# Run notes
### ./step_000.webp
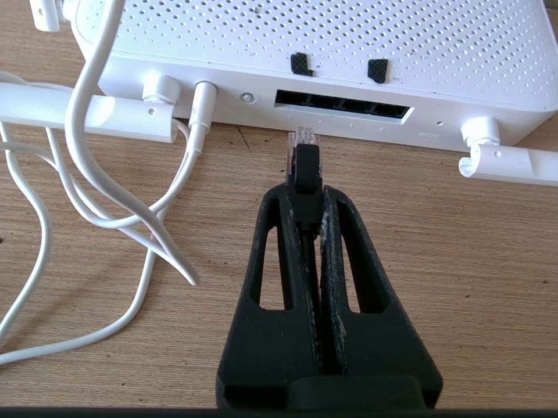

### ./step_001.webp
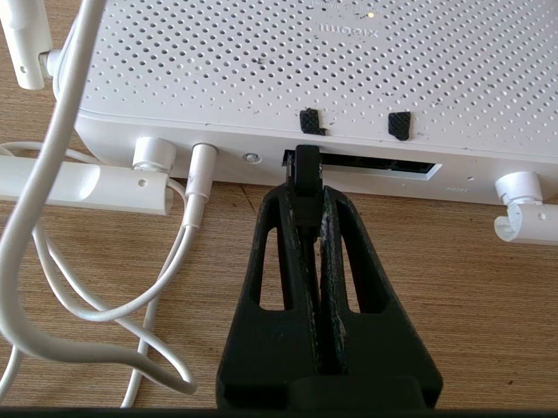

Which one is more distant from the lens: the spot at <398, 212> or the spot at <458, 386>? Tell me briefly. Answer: The spot at <398, 212>, I'd say.
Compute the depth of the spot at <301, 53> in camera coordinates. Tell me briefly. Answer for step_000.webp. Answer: Close to 14.6 centimetres.
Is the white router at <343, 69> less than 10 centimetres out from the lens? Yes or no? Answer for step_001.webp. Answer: no
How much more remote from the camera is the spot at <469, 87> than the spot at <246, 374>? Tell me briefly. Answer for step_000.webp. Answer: Just about 8.6 centimetres.
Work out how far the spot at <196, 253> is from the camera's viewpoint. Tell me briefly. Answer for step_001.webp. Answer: Somewhere near 14.3 centimetres.
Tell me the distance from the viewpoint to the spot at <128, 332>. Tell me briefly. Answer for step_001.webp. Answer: Depth: 12.8 centimetres.
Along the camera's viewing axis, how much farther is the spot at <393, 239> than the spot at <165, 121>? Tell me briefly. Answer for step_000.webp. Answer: It's 2.1 centimetres farther away.
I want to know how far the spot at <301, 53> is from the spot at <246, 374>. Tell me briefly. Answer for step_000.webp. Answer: My estimate is 12.0 centimetres.
